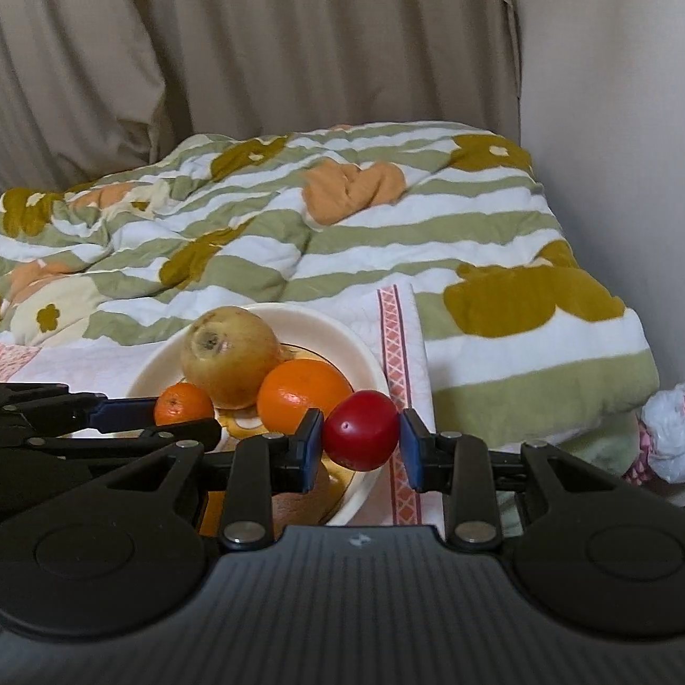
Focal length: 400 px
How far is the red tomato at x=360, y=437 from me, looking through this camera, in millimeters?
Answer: about 130 millimeters
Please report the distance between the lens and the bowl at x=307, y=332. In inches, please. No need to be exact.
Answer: about 11 inches
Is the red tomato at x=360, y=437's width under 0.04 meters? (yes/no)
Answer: yes
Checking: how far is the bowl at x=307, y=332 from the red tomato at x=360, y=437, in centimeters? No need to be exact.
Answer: about 17 centimeters
